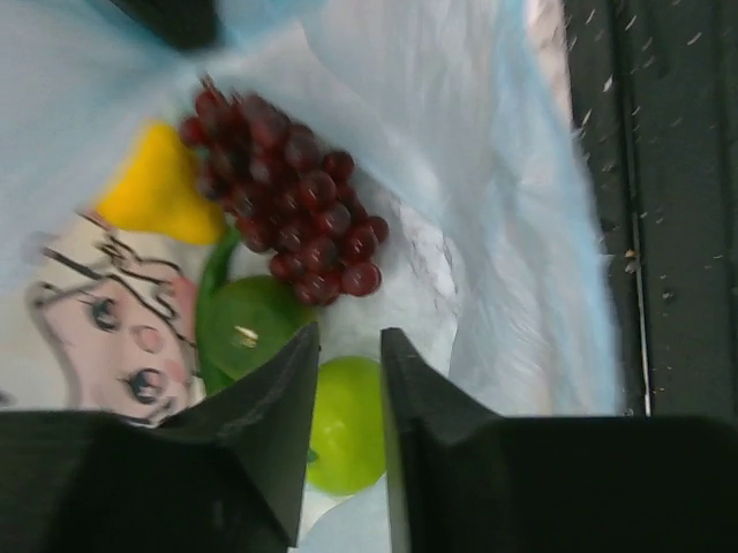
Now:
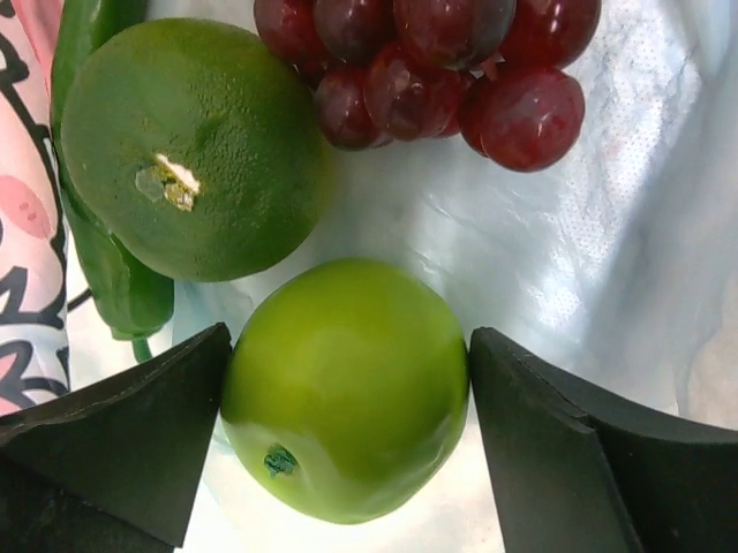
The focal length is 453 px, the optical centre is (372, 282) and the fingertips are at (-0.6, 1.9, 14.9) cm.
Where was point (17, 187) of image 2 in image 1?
[174, 364]
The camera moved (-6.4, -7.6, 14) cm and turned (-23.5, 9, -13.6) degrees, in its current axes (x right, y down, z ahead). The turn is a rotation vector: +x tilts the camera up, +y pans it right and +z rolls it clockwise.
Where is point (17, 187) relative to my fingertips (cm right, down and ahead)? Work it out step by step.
In image 1: (174, 364)
Lens distortion: small
Without the rotation = (174, 364) rotated by (23.5, -9, 13.6) degrees = (81, 110)
Disparity in y = 110 - 187 = -77 px
Pixels from centre = 110 - 282 = -172 px
Depth = (focal length · move down - pixels from centre · move ahead) / disparity = (453 · (-7.6) - (-172) · 14) / (-77) = (-3442.8 - (-2408)) / (-77) = -1034.8 / (-77) = 13.4 cm
Right of the camera = (x - centre x) · depth / focal length = (17 - 372) · 13.4 / 453 = -10.5 cm
Down from the camera = (y - centre y) · depth / focal length = (187 - 282) · 13.4 / 453 = -2.8 cm
Offset = (right, down, depth) - fingertips = (-10.5, -2.8, 13.4) - (-0.6, 1.9, 14.9) = (-9.9, -4.7, -1.5) cm
If I closed now, would that point be between the fingertips? no
